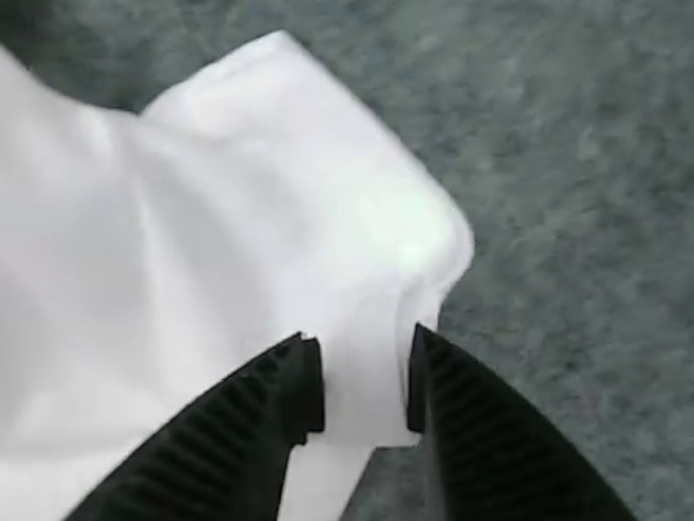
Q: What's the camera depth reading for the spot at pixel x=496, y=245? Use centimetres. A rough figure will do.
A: 16
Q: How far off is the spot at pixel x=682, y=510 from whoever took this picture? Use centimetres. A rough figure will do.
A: 21
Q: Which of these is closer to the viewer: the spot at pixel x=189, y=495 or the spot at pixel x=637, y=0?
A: spot at pixel x=189, y=495
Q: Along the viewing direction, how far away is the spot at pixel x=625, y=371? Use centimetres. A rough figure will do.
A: 18
